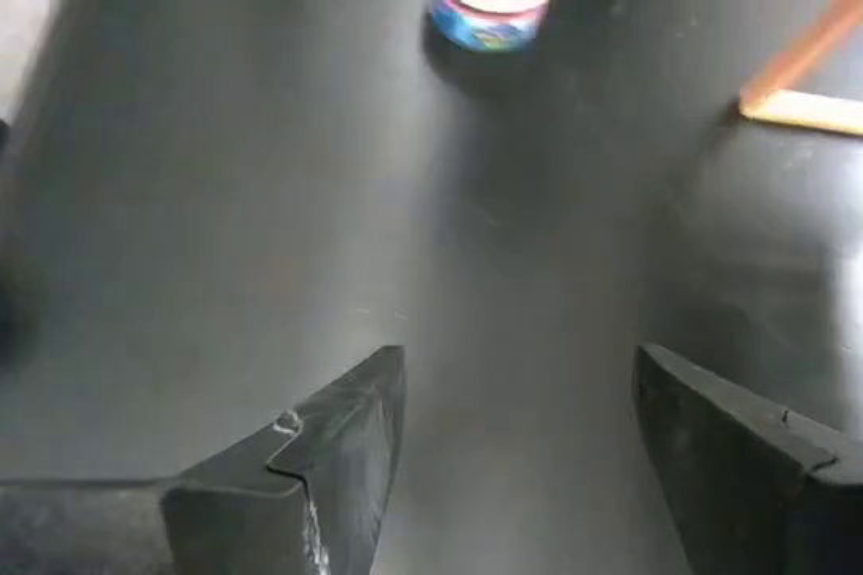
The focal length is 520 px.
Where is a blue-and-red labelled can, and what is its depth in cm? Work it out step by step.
Location: (489, 24)
Opposite edges: (437, 25), (537, 25)
Span in pixels = 537 - 437 = 100 px
Physical span ≈ 6.6 cm
Distance = focal length × physical span / span in pixels = 520 × 6.6 / 100 = 34.3 cm
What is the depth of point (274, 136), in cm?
31.3
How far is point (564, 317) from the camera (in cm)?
31.0
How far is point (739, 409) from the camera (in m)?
0.075
